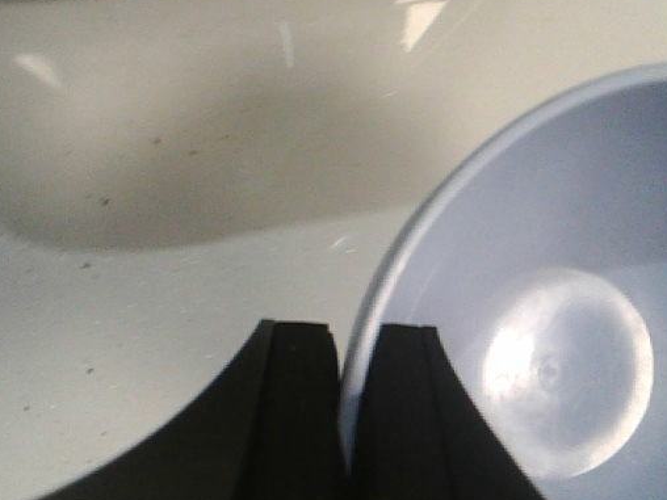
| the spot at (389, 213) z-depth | 239 millimeters |
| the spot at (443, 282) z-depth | 139 millimeters |
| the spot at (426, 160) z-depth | 242 millimeters |
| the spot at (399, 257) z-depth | 114 millimeters |
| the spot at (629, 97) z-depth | 121 millimeters |
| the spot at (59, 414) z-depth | 224 millimeters |
